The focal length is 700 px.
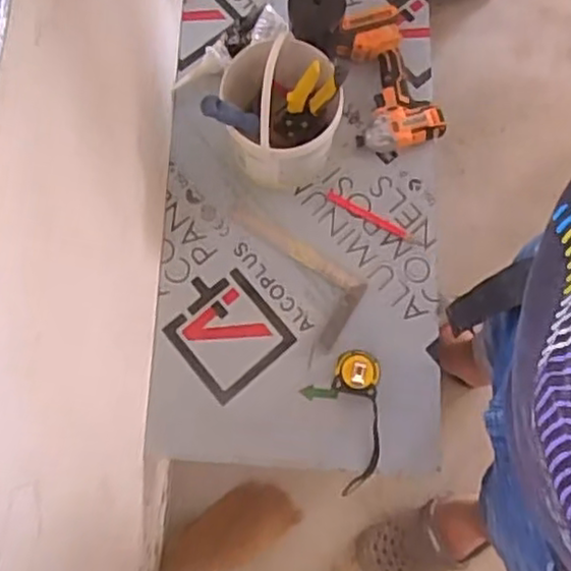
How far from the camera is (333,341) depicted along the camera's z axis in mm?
1097

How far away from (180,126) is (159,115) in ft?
0.250

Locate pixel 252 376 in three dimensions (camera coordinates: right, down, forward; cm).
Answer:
(-4.8, 12.8, 109.8)

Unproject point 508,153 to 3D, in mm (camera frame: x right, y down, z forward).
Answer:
(495, -298, 1523)

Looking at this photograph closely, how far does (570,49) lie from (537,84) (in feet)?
0.384

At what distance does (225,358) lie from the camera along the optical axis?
1100 millimetres

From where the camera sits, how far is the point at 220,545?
1.331 m

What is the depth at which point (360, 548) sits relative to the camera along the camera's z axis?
1336 millimetres

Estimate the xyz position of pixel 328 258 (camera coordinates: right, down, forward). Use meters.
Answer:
(0.069, -0.049, 1.119)

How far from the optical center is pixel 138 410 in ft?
3.273

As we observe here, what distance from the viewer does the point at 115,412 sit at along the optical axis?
36.08 inches

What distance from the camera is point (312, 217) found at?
44.24 inches

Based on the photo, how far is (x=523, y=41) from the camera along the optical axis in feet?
4.797

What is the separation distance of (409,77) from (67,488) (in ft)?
2.588

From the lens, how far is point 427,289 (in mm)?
1105

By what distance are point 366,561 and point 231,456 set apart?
0.404m
